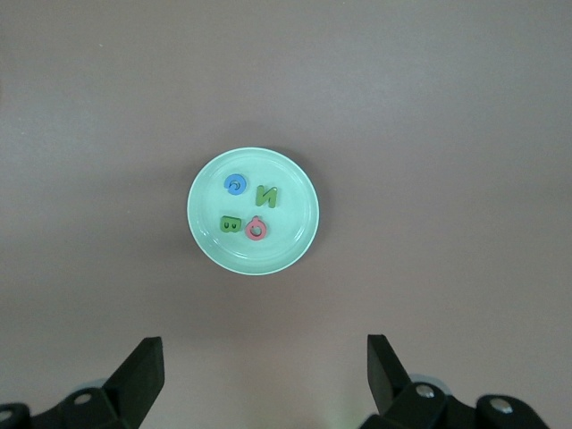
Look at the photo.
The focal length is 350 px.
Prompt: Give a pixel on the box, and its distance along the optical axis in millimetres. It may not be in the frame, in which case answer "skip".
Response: skip

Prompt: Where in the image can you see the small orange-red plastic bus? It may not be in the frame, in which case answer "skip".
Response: skip

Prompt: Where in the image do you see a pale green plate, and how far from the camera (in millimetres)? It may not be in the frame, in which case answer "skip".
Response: (268, 256), 553 millimetres

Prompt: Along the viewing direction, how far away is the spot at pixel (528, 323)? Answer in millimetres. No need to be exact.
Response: 578 millimetres

